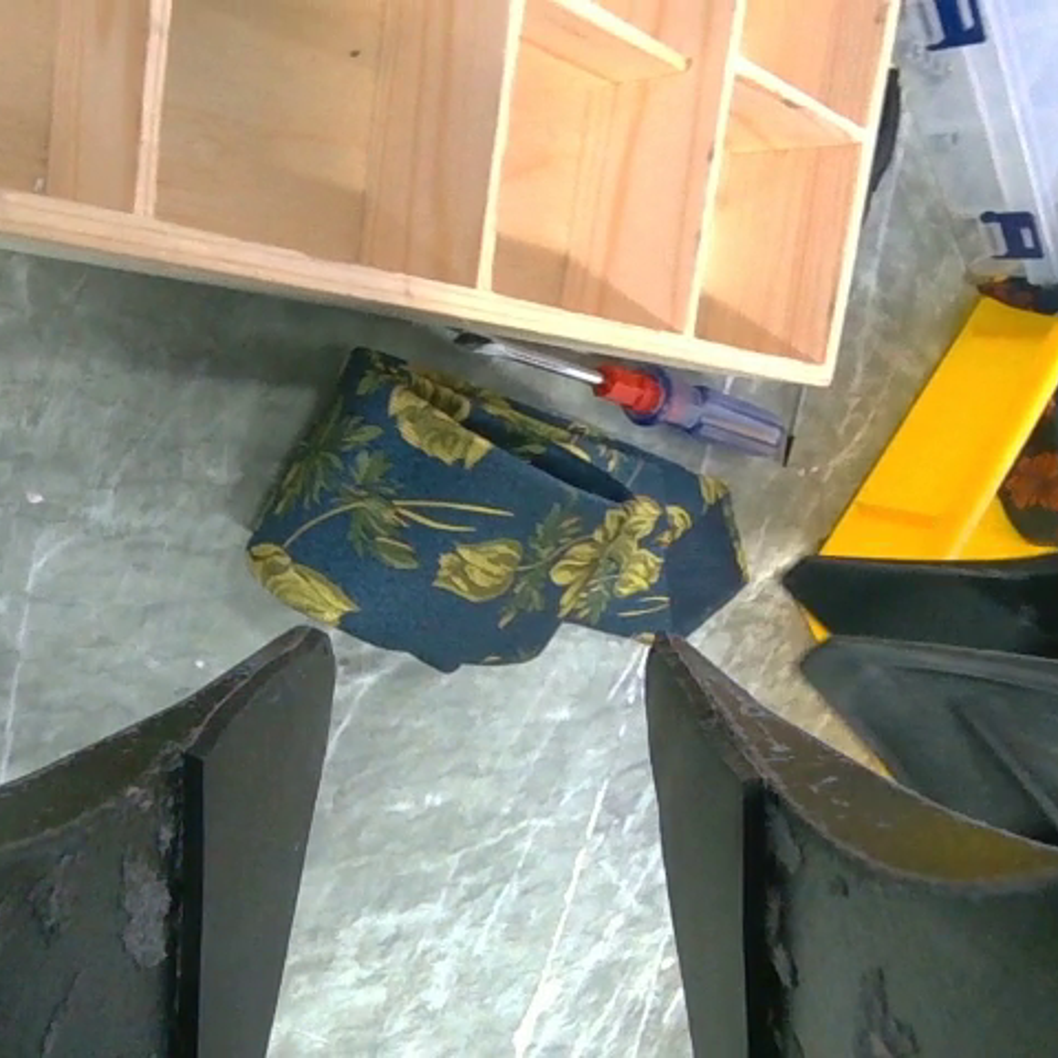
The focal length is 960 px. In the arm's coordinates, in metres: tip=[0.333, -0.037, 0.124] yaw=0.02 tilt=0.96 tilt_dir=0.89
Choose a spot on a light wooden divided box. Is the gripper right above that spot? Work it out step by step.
Light wooden divided box: at (556, 170)
Going straight down, the gripper lands at: (178, 530)
Offset right in the image ≈ 0.119 m
Offset up in the image ≈ 0.097 m
Image right, in the arm's axes = (cos(yaw), sin(yaw)) = (cos(0.02), sin(0.02)) = (1.000, 0.020)
Image up, in the arm's axes = (-sin(yaw), cos(yaw)) = (-0.020, 1.000)
Move = offset right × image right + offset up × image up = 0.119 × (1.000, 0.020) + 0.097 × (-0.020, 1.000) = (0.117, 0.099) m
Goal = tip + move = (0.333, -0.037) + (0.117, 0.099) = (0.450, 0.062) m
Distance to move = √(0.117² + 0.099²) = 0.153 m
Lined up (within 0.02 m)? 0.153 ≥ 0.02, so no
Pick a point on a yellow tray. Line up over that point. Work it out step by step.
Yellow tray: at (926, 512)
Going straight down, the gripper lands at: (178, 530)
Offset right in the image ≈ 0.310 m
Offset up in the image ≈ -0.025 m
Image right, in the arm's axes = (cos(yaw), sin(yaw)) = (cos(0.02), sin(0.02)) = (1.000, 0.020)
Image up, in the arm's axes = (-sin(yaw), cos(yaw)) = (-0.020, 1.000)
Move = offset right × image right + offset up × image up = 0.310 × (1.000, 0.020) + (-0.025) × (-0.020, 1.000) = (0.310, -0.019) m
Goal = tip + move = (0.333, -0.037) + (0.310, -0.019) = (0.643, -0.056) m
Distance to move = √(0.310² + (-0.019)²) = 0.311 m
Lined up to begin with (within 0.02 m)? 0.311 ≥ 0.02, so no
